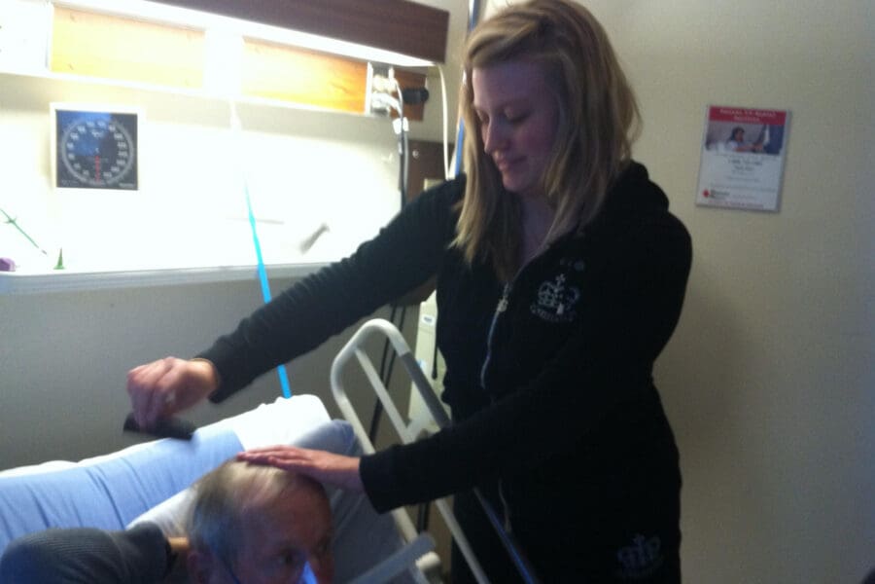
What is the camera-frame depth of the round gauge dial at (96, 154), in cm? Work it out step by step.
Edge pixels: (54, 149), (138, 149)
Actual size across the view ≈ 16.2 cm
Apparent size = 138 − 54 = 84 px
Focal length ≈ 720 px
Distance from the camera = focal length × actual size / apparent size = 720 × 16.2 / 84 = 138.9 cm
